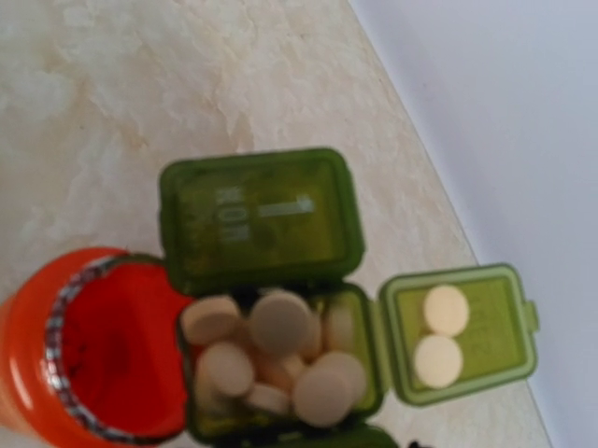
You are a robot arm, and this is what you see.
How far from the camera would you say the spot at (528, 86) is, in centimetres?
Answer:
38.2 cm
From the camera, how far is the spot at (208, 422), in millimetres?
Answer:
87 mm
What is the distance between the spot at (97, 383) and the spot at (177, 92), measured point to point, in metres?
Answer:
0.197 m
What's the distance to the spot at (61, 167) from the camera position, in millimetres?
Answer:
197 mm
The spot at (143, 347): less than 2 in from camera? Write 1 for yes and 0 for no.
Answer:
0
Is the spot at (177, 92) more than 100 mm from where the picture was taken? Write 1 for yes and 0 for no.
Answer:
1
